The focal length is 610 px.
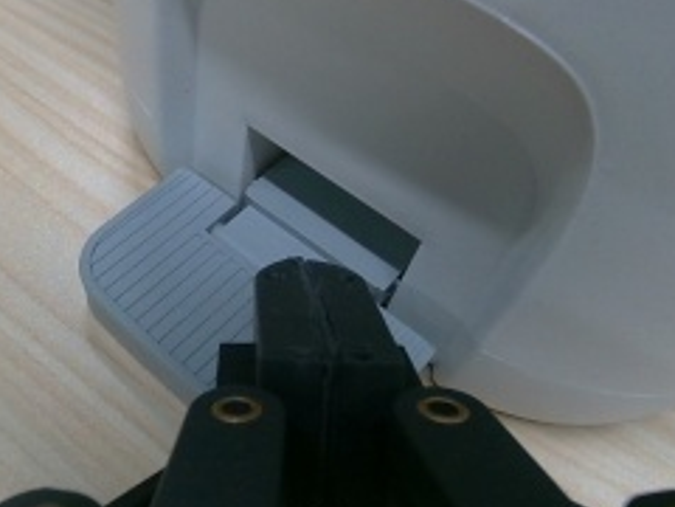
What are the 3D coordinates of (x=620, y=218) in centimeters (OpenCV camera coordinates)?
(3.4, -0.4, 8.0)

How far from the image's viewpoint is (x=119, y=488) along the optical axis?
0.333 feet

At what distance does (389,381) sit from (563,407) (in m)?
0.057

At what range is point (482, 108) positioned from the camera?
8.1 cm

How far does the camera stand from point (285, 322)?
0.084 metres

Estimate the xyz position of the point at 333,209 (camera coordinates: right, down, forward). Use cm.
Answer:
(-0.1, -0.9, 13.5)

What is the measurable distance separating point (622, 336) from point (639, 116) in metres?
0.040

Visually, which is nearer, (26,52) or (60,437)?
(60,437)

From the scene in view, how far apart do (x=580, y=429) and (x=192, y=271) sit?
0.085m

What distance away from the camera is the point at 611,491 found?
4.90 inches

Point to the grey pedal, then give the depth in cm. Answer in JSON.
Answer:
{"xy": [167, 280], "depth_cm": 11.7}

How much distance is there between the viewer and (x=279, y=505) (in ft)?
0.186

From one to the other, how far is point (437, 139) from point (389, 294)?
0.149 feet

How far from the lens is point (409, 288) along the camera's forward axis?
110 millimetres

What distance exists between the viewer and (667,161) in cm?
7.3

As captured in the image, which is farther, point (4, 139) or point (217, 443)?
point (4, 139)

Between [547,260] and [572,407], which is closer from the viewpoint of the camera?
[547,260]

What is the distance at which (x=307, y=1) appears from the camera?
0.085 m
